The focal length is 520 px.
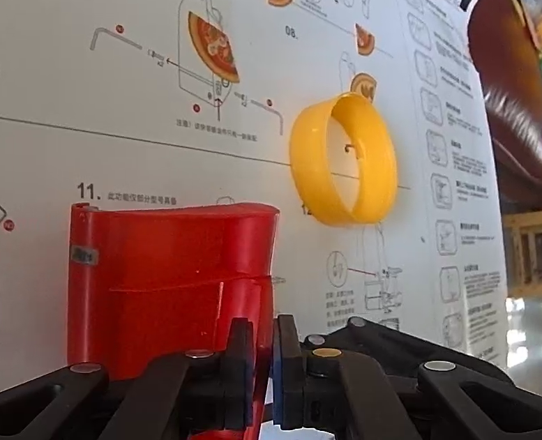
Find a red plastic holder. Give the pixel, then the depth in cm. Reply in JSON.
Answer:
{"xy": [167, 284], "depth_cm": 15.1}

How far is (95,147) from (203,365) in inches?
4.93

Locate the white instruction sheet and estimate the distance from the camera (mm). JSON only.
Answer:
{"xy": [28, 26], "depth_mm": 180}

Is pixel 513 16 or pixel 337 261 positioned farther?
pixel 513 16

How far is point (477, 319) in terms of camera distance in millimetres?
470

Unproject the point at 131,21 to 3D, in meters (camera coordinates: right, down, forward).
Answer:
(-0.063, -0.089, 0.218)

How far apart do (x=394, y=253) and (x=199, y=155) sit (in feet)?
0.590

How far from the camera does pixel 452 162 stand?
1.531 ft

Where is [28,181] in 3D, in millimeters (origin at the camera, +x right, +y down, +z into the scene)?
(-89, -14, 176)

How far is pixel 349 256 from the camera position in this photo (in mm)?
320

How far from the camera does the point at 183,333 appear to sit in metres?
0.155

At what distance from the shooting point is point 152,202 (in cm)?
21.7

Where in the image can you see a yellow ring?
(310, 166)

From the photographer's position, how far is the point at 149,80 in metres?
0.223

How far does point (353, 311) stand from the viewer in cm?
31.6

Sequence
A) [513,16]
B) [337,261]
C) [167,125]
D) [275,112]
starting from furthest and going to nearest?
[513,16], [337,261], [275,112], [167,125]

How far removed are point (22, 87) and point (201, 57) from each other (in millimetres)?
98

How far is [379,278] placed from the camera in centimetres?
34.3

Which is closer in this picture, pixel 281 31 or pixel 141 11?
pixel 141 11

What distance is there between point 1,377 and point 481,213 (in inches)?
18.71

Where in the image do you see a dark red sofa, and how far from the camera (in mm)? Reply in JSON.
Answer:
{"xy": [516, 68], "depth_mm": 948}
